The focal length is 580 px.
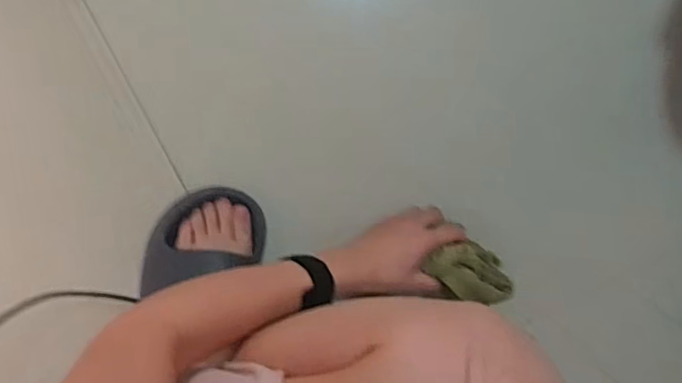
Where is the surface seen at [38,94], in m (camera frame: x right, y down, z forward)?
(-0.334, -0.107, 0.638)

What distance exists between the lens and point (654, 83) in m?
0.750

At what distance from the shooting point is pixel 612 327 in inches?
37.33

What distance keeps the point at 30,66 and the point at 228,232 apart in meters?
0.282

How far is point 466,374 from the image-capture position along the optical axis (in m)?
0.316

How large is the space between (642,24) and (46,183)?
2.405ft

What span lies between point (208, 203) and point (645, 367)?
28.04 inches

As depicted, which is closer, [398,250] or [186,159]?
[398,250]

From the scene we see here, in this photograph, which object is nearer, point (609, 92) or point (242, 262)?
point (242, 262)

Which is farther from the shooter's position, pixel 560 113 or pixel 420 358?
pixel 560 113

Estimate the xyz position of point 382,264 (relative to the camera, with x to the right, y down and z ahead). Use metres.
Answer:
(0.041, 0.071, 0.563)

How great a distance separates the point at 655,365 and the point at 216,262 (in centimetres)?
68.7

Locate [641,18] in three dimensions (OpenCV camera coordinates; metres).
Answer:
(0.366, -0.211, 0.703)

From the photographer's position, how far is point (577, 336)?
3.259 feet

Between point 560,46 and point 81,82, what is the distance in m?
0.629

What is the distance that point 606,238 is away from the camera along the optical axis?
1.038 metres

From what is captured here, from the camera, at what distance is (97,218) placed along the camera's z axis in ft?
2.147

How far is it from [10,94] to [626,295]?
0.948 metres

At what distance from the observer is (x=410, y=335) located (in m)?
0.349

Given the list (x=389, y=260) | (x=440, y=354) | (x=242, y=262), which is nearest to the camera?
(x=440, y=354)

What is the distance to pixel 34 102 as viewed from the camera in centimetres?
64.0

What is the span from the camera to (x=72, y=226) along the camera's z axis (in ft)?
2.173

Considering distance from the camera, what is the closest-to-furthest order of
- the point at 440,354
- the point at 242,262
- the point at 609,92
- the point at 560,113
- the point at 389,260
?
1. the point at 440,354
2. the point at 389,260
3. the point at 242,262
4. the point at 609,92
5. the point at 560,113
